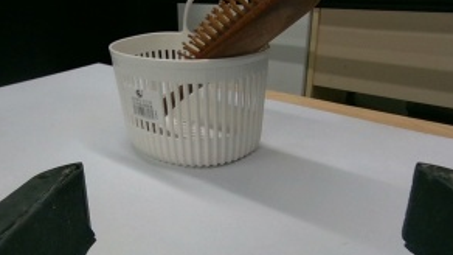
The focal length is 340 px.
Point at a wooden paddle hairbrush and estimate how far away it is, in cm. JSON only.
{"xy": [258, 11], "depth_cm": 22.7}
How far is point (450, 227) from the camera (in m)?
0.077
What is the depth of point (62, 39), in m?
1.476
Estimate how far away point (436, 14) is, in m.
1.136
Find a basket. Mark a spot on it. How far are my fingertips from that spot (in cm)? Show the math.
Where the fingertips would meet: at (241, 173), depth ≈ 11.2 cm
Basket: at (191, 100), depth ≈ 28.3 cm
Ahead = object depth - fingertip depth = 28.3 - 11.2 = 17.1 cm
Right of the fingertips ≈ -2.8 cm
Down from the fingertips ≈ -5.1 cm
Distance = √(ahead² + right² + down²) = √(17.1² + (-2.8)² + (-5.1)²) = 18.1 cm
